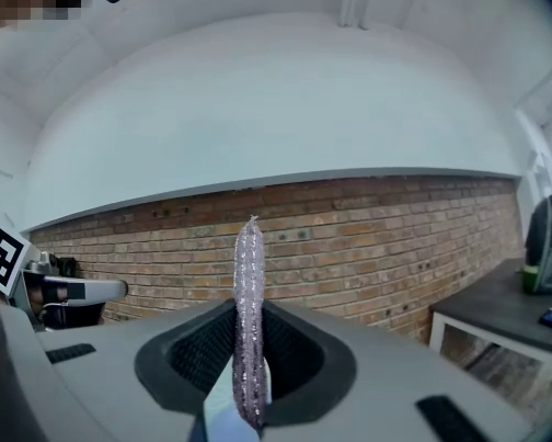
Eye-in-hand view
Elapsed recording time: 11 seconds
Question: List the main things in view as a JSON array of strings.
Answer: ["glittery elongated object", "black holder or tray", "grey table", "brick wall", "dark-topped table", "black and white square marker", "robotic or mechanical device"]

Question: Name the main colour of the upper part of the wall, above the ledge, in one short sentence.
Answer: The upper part of the wall is white.

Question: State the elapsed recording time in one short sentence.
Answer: The elapsed recording time is 11 seconds.

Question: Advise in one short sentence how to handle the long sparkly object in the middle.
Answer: Grip it gently around its middle and lift it slowly so it doesn't slip or get squashed.

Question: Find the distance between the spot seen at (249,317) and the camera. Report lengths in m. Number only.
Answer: 0.093

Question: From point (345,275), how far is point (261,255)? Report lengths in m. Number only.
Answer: 0.695

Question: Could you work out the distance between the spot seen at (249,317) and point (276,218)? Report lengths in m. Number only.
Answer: 0.637

